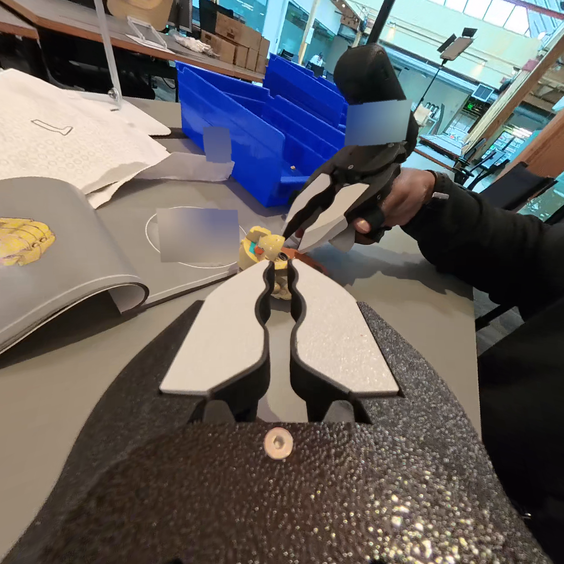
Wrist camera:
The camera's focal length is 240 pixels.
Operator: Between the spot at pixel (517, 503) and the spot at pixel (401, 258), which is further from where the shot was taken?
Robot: Probably the spot at pixel (401, 258).
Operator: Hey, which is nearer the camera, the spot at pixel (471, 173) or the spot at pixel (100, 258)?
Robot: Looks like the spot at pixel (100, 258).
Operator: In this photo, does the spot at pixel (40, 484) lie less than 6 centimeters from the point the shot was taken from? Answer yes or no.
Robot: No
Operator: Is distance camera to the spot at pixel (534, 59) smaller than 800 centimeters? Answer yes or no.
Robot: Yes
